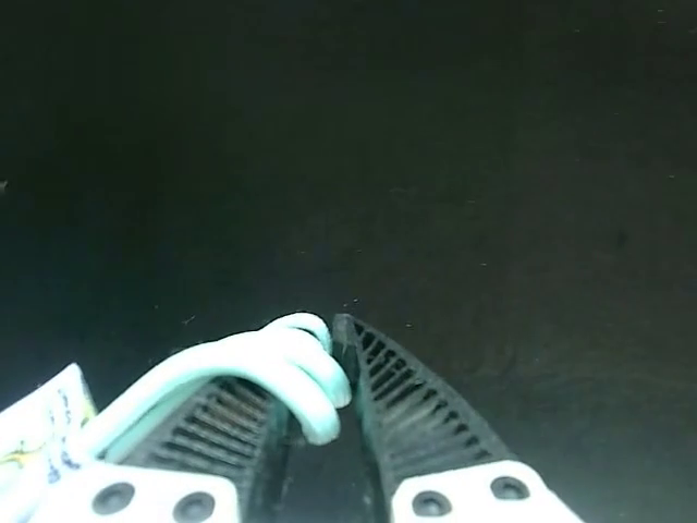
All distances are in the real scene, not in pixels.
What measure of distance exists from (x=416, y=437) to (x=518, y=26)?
35.5 cm

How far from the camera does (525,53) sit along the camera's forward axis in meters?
0.358

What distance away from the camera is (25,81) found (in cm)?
37.8

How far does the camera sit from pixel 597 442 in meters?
0.306

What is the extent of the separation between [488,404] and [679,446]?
119 mm

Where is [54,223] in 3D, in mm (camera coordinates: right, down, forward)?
(-206, -21, 353)

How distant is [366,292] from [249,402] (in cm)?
22.9

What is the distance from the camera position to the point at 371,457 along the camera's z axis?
3.45 inches

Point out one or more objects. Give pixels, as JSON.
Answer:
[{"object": "white tag", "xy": [37, 429]}]

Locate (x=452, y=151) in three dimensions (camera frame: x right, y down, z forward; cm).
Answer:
(7.4, -7.1, 34.5)

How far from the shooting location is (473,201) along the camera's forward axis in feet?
1.110

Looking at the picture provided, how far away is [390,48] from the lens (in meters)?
0.363

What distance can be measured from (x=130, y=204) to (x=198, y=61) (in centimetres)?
11.7

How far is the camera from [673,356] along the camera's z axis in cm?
31.1

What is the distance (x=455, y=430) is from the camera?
91 mm
